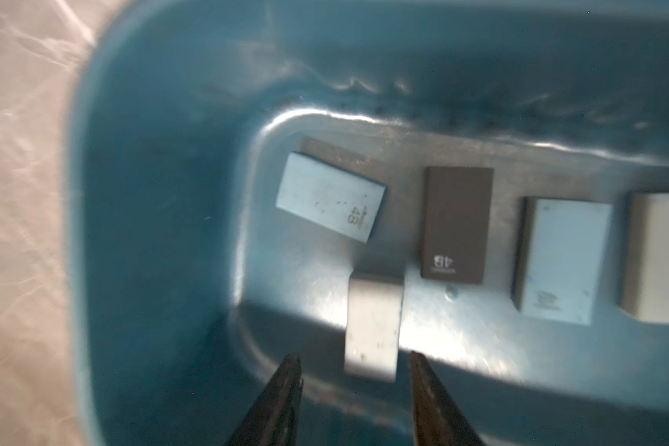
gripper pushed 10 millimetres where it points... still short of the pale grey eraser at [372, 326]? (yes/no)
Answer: yes
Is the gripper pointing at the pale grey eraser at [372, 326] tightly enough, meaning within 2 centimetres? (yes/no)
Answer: yes
